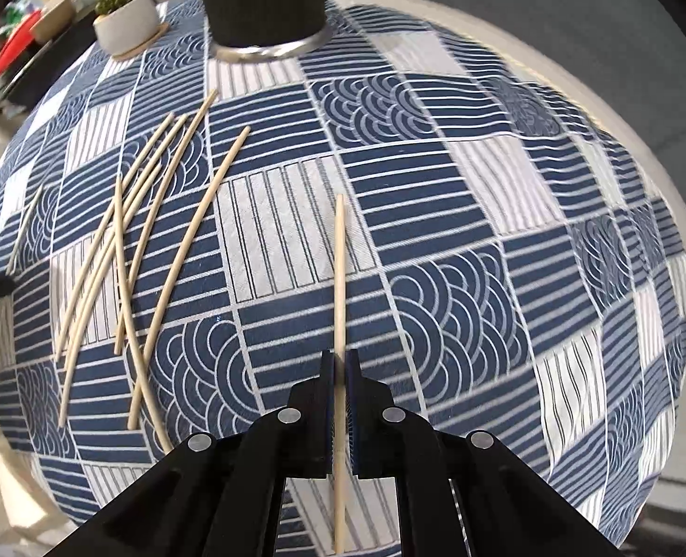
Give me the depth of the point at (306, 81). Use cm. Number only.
16.5

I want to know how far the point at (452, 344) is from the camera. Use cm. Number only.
13.0

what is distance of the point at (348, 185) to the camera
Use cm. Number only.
14.6

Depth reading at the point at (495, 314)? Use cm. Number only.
13.5

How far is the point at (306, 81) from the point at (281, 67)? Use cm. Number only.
2.9

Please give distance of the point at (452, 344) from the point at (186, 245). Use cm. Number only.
14.1

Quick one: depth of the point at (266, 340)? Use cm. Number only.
12.4

